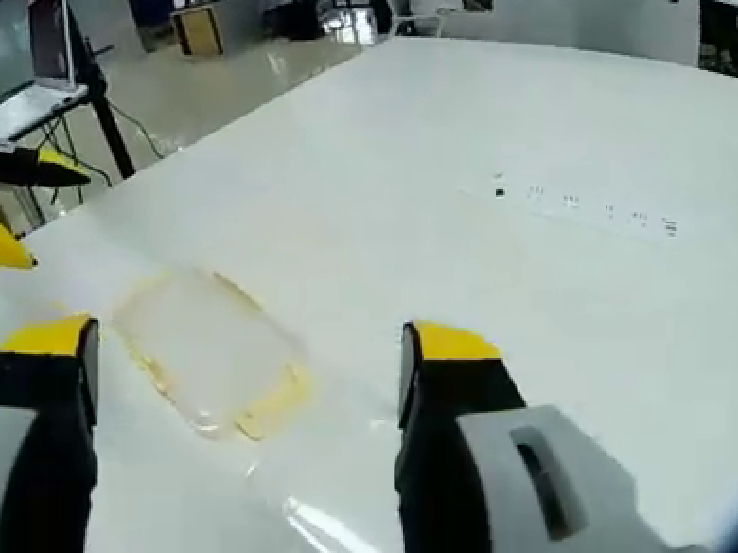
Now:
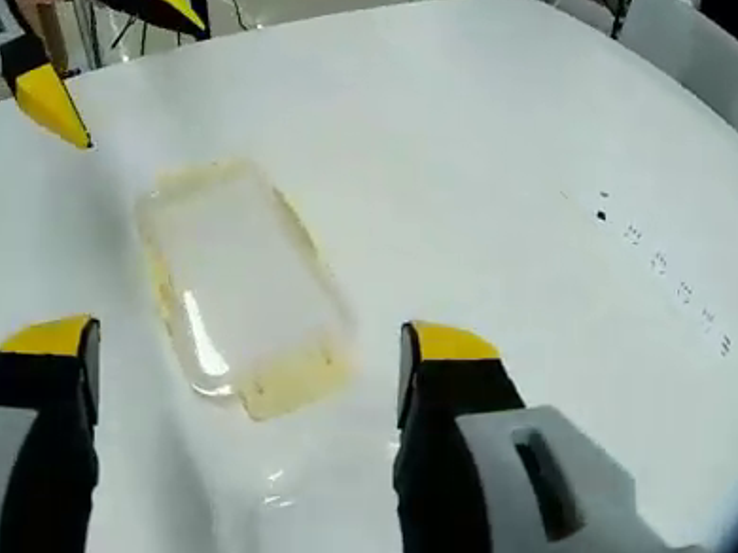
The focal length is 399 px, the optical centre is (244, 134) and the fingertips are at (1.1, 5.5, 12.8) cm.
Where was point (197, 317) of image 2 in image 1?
[183, 379]
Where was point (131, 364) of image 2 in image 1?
[140, 427]
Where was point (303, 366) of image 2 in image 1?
[279, 390]
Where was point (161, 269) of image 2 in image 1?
[143, 355]
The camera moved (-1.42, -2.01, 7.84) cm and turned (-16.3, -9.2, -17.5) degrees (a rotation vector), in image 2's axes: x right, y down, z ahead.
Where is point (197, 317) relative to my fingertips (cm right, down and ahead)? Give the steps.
Same point in image 1: (183, 379)
Lens distortion: too large to triangulate
Depth by eye ≈ 22.9 cm
Right of the camera ≈ -2.9 cm
Down from the camera ≈ 11.4 cm
Offset = (right, down, depth) - fingertips = (-2.9, 11.4, 22.9) - (1.1, 5.5, 12.8) = (-4.0, 5.9, 10.1) cm
Between the fingers? no
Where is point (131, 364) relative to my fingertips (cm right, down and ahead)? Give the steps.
Same point in image 1: (140, 427)
Lens distortion: too large to triangulate
Depth by eye ≈ 20.3 cm
Right of the camera ≈ -6.8 cm
Down from the camera ≈ 13.7 cm
Offset = (right, down, depth) - fingertips = (-6.8, 13.7, 20.3) - (1.1, 5.5, 12.8) = (-7.9, 8.2, 7.5) cm
Between the fingers? no
